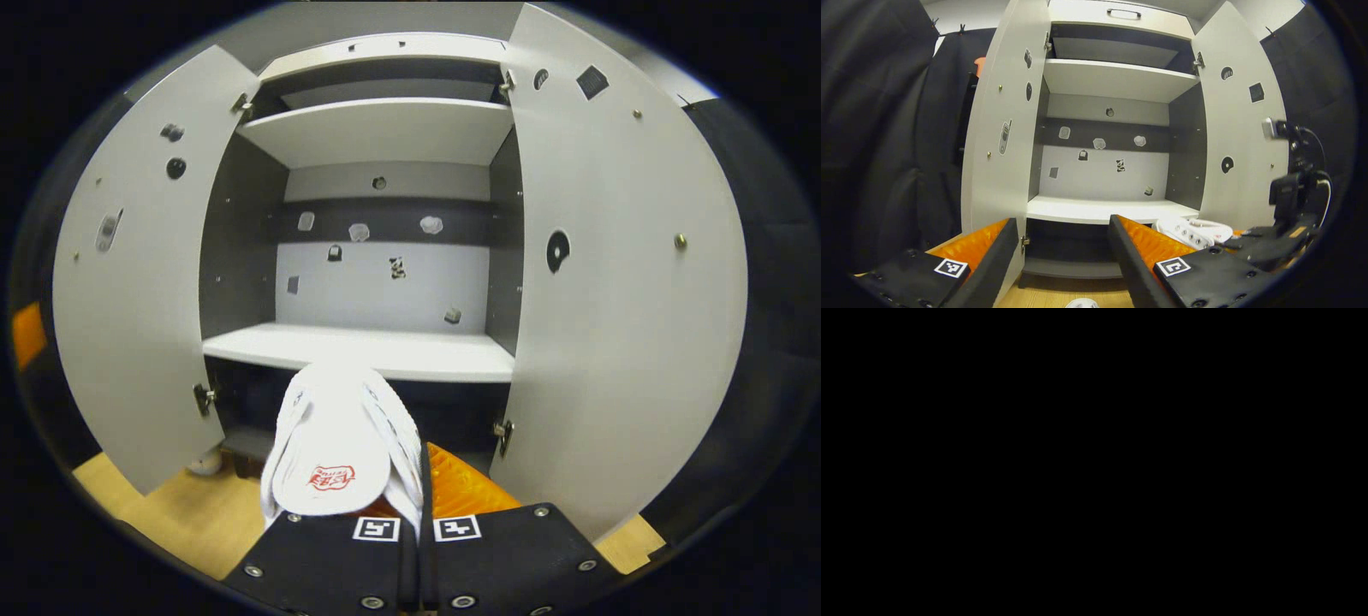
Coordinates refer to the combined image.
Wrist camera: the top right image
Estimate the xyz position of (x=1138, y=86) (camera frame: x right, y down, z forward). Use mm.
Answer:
(158, -259, 623)

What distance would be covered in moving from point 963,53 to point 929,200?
3.448 feet

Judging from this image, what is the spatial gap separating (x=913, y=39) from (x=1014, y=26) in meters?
0.96

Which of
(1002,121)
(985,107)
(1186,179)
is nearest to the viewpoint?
(985,107)

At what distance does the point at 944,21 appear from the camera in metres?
1.00

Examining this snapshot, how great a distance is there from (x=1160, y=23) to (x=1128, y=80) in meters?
0.28

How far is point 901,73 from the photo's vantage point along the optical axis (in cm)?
49.2

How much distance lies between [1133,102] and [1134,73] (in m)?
0.24

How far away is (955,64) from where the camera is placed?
2.744ft

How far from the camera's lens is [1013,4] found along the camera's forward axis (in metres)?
0.20

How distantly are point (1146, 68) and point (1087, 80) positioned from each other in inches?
7.94

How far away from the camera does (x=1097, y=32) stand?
1.770 ft

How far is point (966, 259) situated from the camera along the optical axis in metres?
0.08

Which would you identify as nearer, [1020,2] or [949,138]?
[1020,2]

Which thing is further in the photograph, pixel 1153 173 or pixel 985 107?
pixel 1153 173

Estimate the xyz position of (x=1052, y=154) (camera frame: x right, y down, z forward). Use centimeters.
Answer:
(-16.1, 0.7, 73.0)

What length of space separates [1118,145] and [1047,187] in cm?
33.6

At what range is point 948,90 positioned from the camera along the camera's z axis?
0.81 metres

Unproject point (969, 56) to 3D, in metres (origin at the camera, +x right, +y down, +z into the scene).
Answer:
(-0.760, -0.680, 0.866)

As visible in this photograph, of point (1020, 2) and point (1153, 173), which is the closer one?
point (1020, 2)

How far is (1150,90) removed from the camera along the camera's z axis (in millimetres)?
651

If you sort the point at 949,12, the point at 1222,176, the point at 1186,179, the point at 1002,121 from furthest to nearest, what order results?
the point at 949,12
the point at 1186,179
the point at 1222,176
the point at 1002,121

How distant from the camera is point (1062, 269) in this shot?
0.49m
